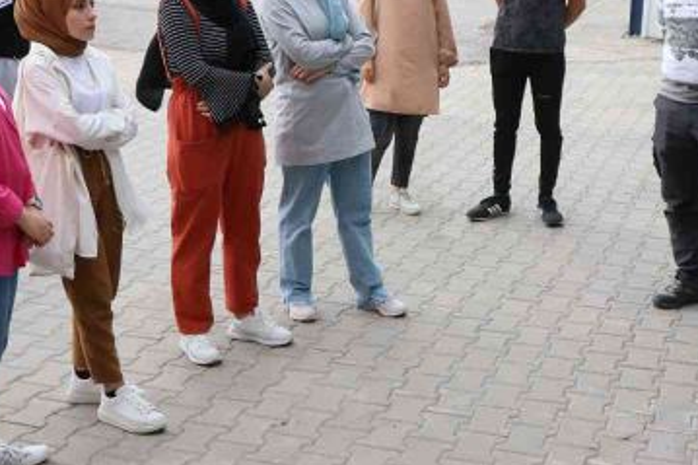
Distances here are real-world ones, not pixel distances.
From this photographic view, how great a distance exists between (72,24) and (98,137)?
384mm

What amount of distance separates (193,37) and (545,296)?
2150 millimetres

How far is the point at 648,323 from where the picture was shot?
5.50 metres

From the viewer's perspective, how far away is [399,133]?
22.9 ft

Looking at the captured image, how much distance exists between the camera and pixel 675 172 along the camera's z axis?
558 centimetres

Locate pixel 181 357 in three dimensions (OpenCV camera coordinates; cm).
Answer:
(-70, 52, 517)

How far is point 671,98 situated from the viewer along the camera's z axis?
5.41 meters

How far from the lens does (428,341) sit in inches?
209

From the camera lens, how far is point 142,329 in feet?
18.0

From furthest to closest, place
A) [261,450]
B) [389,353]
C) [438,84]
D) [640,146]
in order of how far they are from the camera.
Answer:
1. [640,146]
2. [438,84]
3. [389,353]
4. [261,450]

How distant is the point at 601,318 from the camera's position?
5.57m

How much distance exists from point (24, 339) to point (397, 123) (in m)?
2.51

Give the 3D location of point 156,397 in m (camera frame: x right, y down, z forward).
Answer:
(-0.74, 0.64, 4.78)

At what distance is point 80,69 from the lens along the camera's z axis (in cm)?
430

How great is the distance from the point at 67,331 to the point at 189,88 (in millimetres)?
1375

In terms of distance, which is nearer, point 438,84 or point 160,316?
point 160,316

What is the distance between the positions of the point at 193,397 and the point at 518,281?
196 centimetres

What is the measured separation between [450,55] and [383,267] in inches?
50.1

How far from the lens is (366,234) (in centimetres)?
558

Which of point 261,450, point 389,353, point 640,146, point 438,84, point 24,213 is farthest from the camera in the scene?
point 640,146

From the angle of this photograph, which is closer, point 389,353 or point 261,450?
point 261,450

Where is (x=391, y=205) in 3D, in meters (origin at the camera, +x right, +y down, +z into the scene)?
(0.26, -0.16, 7.28)

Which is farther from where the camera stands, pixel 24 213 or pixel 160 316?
pixel 160 316
